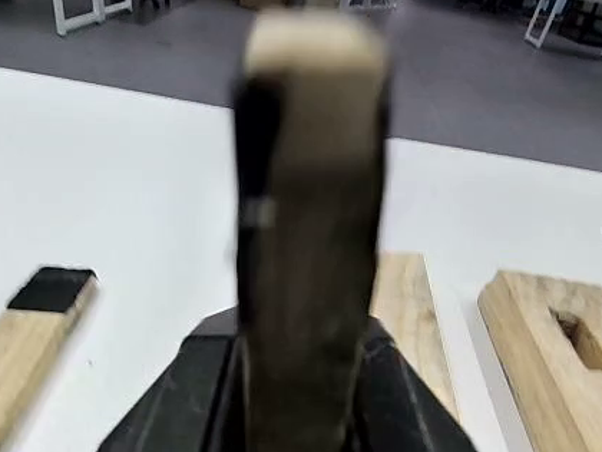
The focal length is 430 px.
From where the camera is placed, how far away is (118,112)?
38.6cm

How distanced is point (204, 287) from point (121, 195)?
0.101 metres

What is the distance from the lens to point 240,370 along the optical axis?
66 millimetres

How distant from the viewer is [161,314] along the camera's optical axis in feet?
0.655

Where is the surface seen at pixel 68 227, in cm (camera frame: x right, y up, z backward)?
(-12.9, -0.2, -24.5)

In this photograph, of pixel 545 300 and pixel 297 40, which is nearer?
pixel 297 40

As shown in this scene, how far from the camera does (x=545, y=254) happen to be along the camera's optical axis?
29.8cm

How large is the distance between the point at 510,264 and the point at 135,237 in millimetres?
232

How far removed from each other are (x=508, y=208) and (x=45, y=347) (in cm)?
32.6

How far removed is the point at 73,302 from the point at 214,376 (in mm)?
145

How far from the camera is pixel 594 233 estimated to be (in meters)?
0.336

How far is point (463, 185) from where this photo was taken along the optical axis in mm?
372

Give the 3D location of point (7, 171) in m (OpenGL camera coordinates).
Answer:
(-0.184, 0.033, -0.284)

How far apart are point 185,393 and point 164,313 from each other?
14.8 cm

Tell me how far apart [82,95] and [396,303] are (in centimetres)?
34.6

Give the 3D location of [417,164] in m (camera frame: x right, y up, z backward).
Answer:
(0.103, 0.053, -0.396)

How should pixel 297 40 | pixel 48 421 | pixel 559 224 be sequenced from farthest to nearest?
pixel 559 224 → pixel 48 421 → pixel 297 40

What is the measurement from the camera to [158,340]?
18.6 cm

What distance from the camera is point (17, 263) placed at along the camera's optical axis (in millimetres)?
216

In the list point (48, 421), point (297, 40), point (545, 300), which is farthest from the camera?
point (545, 300)

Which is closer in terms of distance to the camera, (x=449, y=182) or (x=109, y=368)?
(x=109, y=368)

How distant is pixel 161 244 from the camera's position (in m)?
0.244

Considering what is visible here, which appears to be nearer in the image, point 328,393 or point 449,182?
point 328,393
